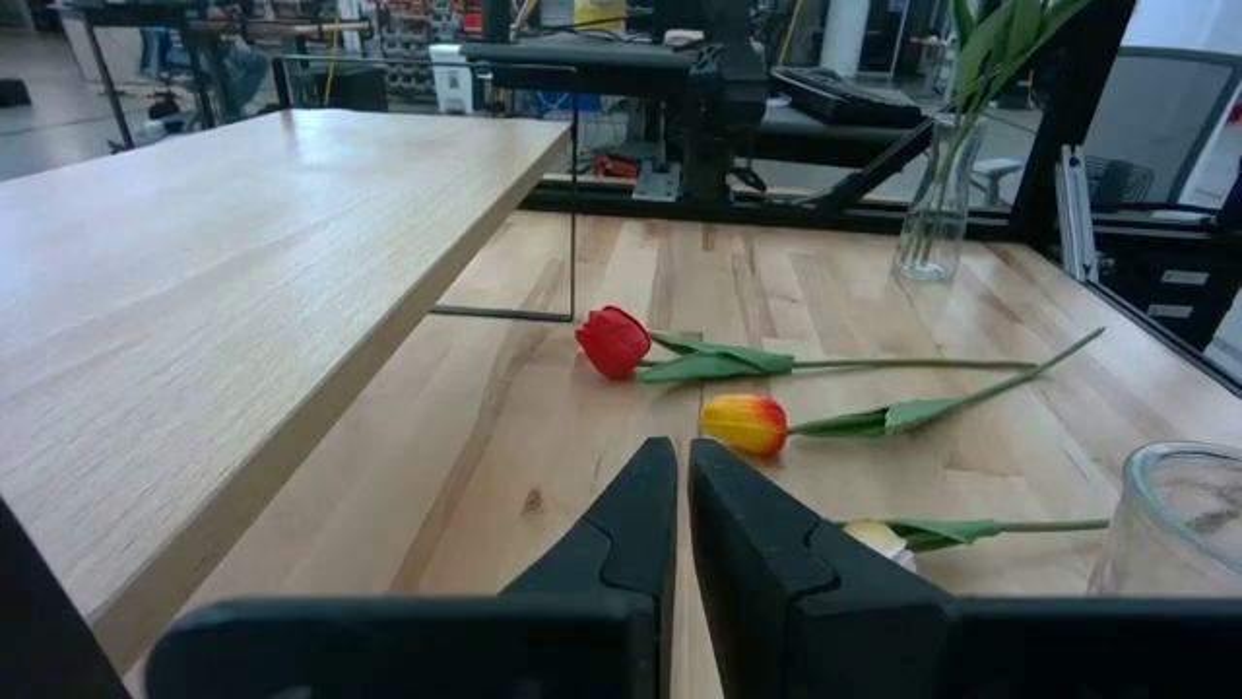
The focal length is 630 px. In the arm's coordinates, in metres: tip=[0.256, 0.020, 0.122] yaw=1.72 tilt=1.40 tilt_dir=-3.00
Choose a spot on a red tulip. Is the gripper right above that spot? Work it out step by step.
Red tulip: pixel (614, 340)
Where the gripper would land: below the picture
Gap right in the picture: about -0.014 m
Gap up in the picture: about 0.269 m
Picture right, in the arm's axes = (cos(yaw), sin(yaw)) = (cos(1.72), sin(1.72)) = (-0.149, 0.989)
Picture up, in the arm's axes = (-sin(yaw), cos(yaw)) = (-0.989, -0.149)
Move = gap right * picture right + gap up * picture up = -0.014 * (-0.149, 0.989) + 0.269 * (-0.989, -0.149) = (-0.264, -0.054) m
Goal = tip + move = (0.256, 0.020) + (-0.264, -0.054) = (-0.008, -0.034) m
Distance to move = sqrt((-0.264)^2 + (-0.054)^2) = 0.269 m
Lined up (within 0.02 m)? 0.269 >= 0.02, so no
